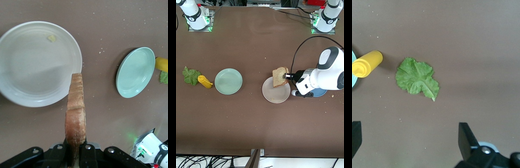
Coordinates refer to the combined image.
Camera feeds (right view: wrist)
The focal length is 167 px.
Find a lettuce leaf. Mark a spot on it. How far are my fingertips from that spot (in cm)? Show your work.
Where the fingertips would meet: pixel (411, 126), depth ≈ 16.4 cm
Lettuce leaf: pixel (416, 78), depth ≈ 54.4 cm
Ahead = object depth - fingertip depth = 54.4 - 16.4 = 38.0 cm
Right of the fingertips ≈ -0.9 cm
Down from the fingertips ≈ -2.0 cm
Distance = sqrt(ahead^2 + right^2 + down^2) = sqrt(38.0^2 + (-0.9)^2 + (-2.0)^2) = 38.1 cm
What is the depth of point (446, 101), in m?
0.571
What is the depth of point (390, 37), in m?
0.521
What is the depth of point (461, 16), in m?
0.504
